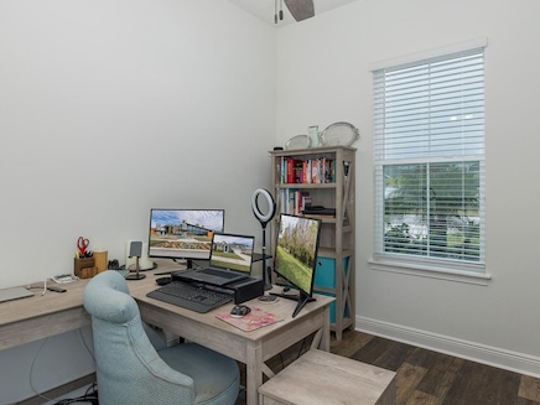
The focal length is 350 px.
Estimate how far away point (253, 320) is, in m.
1.58
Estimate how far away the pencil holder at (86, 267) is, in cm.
224.0
